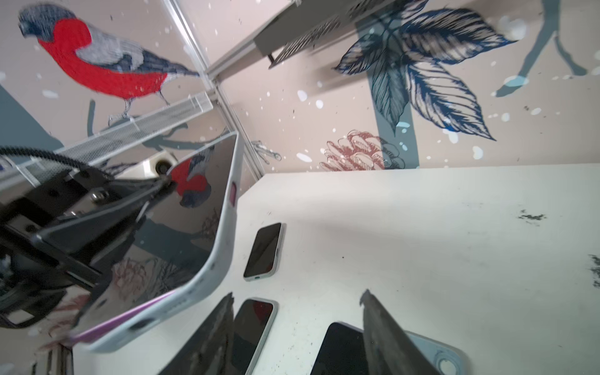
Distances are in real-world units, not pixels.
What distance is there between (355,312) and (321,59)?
1.756 ft

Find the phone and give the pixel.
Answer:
[182,234]

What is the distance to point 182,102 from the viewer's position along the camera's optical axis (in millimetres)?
672

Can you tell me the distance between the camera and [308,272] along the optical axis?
402 mm

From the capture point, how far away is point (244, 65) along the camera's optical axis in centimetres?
69.5

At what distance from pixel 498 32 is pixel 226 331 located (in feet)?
1.768

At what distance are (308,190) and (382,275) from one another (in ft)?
1.163

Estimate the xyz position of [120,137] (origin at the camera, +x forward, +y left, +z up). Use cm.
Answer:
(57.8, 48.9, 12.1)

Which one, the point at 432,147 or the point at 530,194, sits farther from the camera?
the point at 432,147

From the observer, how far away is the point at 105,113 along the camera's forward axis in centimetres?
59.0

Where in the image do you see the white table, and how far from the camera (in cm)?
(422, 227), 38.2 cm

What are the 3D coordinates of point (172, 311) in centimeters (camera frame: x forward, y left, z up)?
(7.9, 4.7, -4.4)

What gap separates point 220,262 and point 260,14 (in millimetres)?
672

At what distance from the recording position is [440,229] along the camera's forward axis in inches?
14.36

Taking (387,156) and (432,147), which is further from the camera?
(387,156)

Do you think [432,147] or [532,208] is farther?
[432,147]

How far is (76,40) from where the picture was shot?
546mm

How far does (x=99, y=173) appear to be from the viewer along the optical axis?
189mm

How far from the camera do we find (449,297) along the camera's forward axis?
0.278 meters
